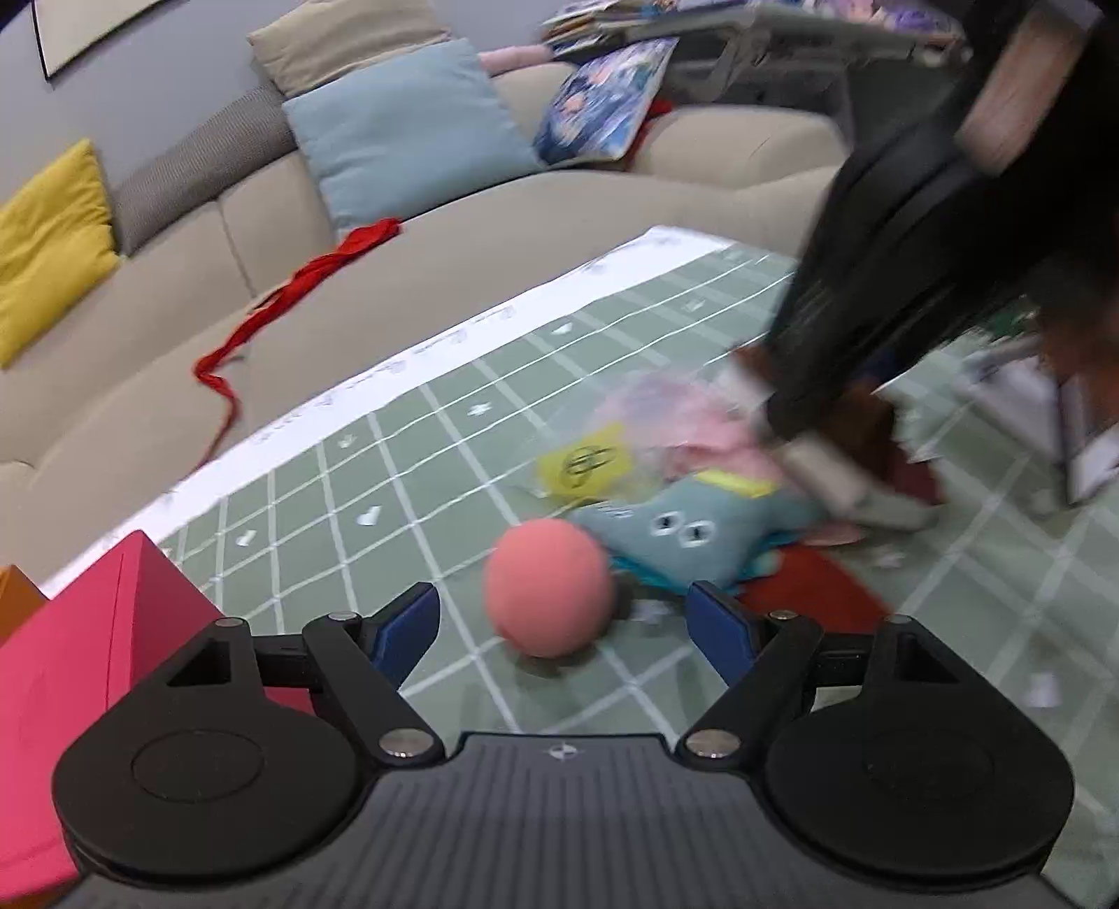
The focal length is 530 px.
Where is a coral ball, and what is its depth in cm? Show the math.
Pixel: (550, 591)
Opposite edges: (535, 520), (560, 656)
Size in the image = √((560 − 535)² + (656 − 520)²) = 138 px
Physical size ≈ 5.0 cm
Depth = focal length × physical size ÷ size in the image = 530 × 5.0 ÷ 138 = 19.2 cm
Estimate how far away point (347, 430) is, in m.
0.371
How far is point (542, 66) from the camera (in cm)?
102.9
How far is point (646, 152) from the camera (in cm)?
81.8
